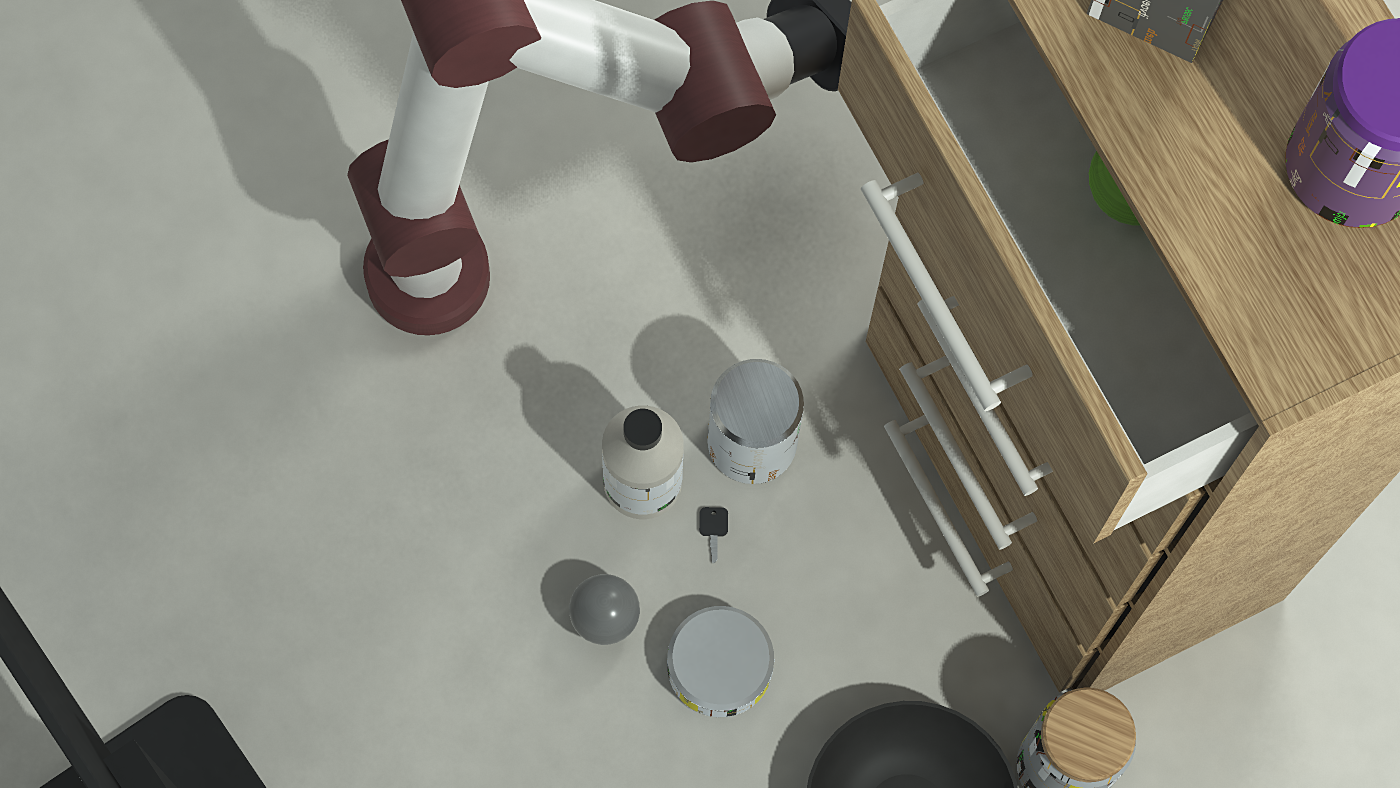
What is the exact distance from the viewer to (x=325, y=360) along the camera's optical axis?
233.1 cm

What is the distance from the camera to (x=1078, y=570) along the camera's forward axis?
79.67 inches

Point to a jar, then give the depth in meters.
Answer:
[1078, 742], 2.102 meters

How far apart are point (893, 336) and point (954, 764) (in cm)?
34.3

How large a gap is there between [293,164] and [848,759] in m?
0.69

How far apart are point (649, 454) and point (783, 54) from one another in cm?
34.8

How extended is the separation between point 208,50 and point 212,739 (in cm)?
60.4

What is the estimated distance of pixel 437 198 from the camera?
2126mm

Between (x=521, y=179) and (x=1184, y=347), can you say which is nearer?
(x=1184, y=347)

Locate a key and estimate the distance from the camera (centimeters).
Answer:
(713, 526), 228.9 centimeters

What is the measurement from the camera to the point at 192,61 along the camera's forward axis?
7.917 feet

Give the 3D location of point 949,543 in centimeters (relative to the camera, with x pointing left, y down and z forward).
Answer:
(-19.7, 11.8, 221.1)

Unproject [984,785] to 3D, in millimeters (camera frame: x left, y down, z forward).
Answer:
(-225, 309, 2212)

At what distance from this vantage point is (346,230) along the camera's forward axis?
2.37 m

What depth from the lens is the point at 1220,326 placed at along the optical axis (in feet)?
5.19

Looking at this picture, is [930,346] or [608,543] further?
[608,543]

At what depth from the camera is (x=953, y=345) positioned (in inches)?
65.03

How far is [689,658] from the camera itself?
2223 millimetres

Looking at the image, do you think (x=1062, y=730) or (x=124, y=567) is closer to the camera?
(x=1062, y=730)
